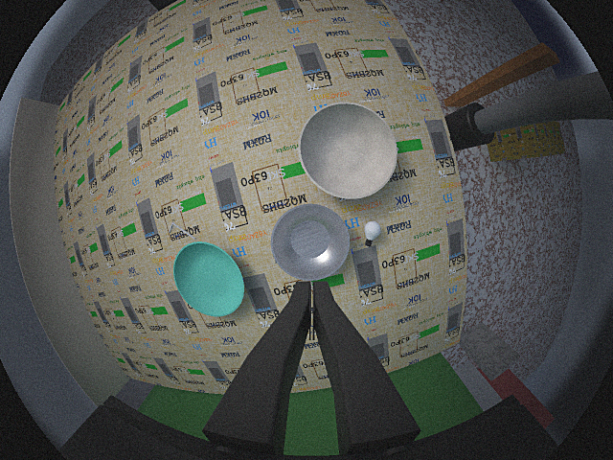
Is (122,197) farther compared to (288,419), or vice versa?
(288,419)

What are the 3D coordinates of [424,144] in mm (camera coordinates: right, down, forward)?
(209, -151, 302)

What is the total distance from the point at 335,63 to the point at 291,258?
34.9 centimetres

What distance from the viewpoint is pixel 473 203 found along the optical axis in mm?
1152

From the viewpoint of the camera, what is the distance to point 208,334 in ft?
1.218

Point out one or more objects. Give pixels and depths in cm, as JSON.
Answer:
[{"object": "bowl", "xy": [309, 241], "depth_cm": 32.9}, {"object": "hex key", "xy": [180, 229], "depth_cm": 32.9}, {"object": "bulb", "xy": [372, 232], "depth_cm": 30.4}]

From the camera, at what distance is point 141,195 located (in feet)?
1.053

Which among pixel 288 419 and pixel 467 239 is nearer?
pixel 288 419

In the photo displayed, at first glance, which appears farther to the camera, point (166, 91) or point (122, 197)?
point (122, 197)

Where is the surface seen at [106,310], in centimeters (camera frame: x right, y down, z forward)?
(-59.9, 24.3, 37.8)

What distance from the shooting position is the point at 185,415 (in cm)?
42.3

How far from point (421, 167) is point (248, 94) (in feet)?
1.063

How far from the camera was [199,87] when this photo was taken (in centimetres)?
28.6

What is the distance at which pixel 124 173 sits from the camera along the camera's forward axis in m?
0.313

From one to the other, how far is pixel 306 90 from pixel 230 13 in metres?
0.295

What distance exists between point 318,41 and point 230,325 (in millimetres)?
574

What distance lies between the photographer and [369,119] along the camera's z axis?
0.897 feet

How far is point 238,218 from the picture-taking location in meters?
0.328
